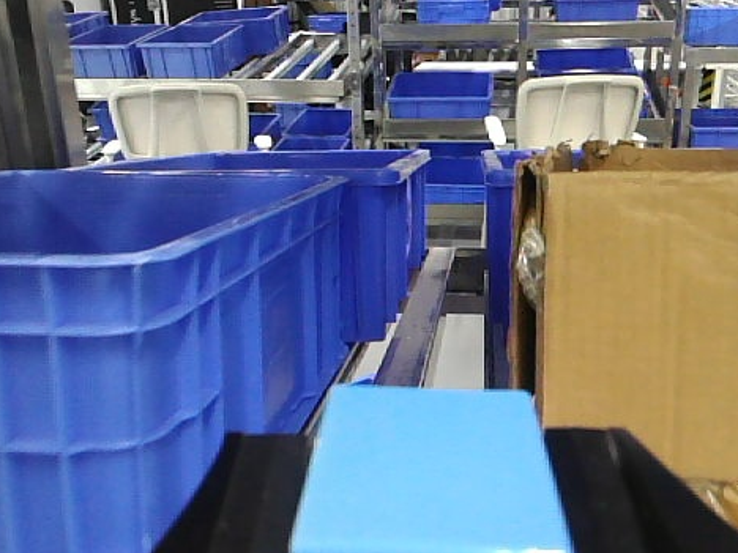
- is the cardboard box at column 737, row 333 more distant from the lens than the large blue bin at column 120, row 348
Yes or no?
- Yes.
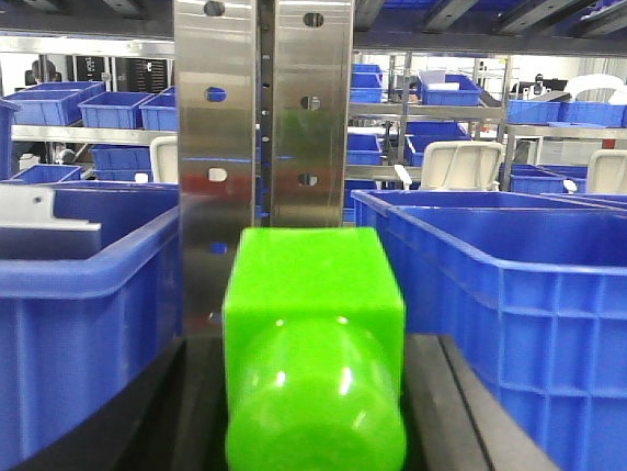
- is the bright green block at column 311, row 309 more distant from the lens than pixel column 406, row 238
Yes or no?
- No.
